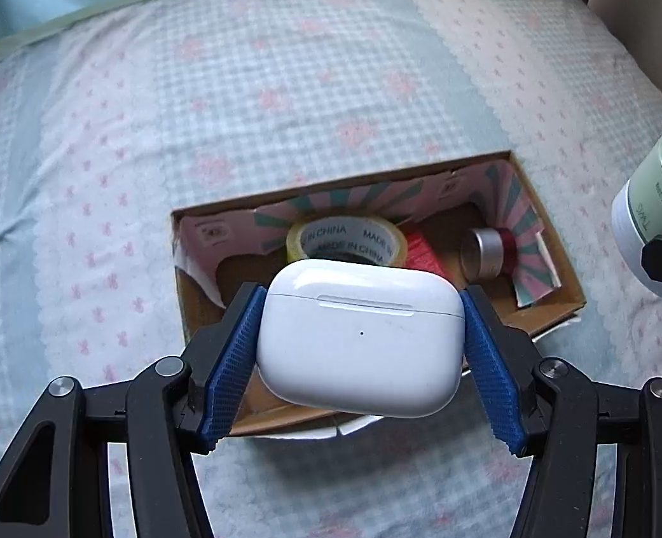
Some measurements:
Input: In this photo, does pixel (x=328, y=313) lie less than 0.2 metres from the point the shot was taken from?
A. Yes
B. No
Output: A
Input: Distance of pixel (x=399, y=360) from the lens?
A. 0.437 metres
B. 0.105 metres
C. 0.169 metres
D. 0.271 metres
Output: B
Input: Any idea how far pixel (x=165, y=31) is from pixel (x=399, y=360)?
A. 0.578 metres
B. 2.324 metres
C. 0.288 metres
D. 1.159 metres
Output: A
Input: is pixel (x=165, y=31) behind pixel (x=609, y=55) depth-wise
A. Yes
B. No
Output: B
